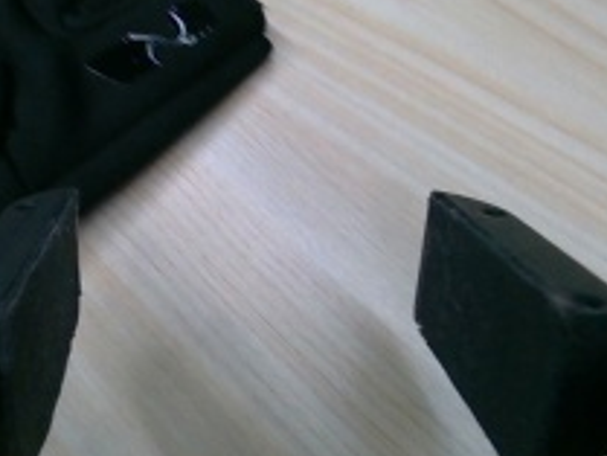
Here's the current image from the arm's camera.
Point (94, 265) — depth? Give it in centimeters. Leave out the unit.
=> 12.5
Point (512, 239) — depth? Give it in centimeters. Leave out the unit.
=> 8.3
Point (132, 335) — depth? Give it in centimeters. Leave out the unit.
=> 12.0
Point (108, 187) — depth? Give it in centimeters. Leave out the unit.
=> 12.9
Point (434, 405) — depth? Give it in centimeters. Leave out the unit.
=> 12.1
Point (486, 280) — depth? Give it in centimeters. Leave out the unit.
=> 8.3
